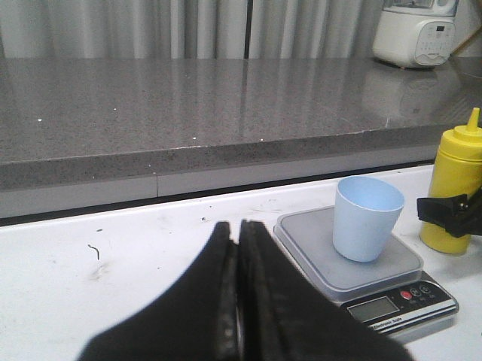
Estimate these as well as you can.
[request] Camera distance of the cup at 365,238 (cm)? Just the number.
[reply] 42
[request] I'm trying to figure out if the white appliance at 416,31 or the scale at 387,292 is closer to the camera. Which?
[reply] scale
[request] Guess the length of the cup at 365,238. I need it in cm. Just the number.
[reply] 10
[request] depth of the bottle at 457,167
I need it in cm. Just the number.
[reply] 48
